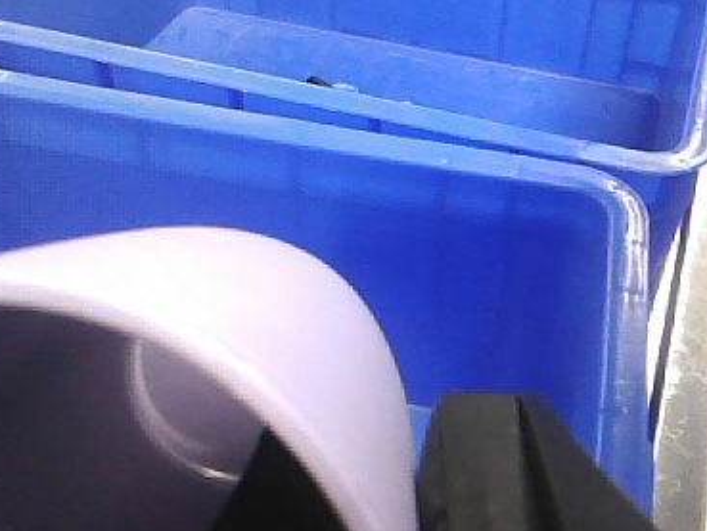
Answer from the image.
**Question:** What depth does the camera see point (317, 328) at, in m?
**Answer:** 0.114 m

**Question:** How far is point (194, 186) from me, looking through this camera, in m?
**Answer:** 0.423 m

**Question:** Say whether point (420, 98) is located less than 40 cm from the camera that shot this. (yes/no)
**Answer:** no

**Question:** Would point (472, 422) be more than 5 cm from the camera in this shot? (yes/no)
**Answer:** yes

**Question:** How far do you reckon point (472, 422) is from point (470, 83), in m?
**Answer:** 0.611 m

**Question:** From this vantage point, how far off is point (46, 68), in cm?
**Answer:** 46.1 cm

